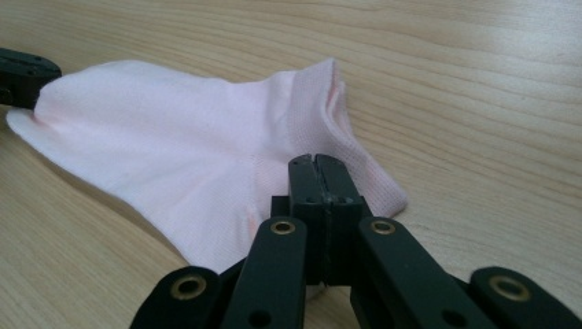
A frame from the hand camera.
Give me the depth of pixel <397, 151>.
11.9 cm.

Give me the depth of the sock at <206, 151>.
11.9 cm.

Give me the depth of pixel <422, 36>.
14.9 cm.

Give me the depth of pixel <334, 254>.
7.5 cm.

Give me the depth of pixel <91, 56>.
19.8 cm.

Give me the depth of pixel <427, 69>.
13.8 cm.

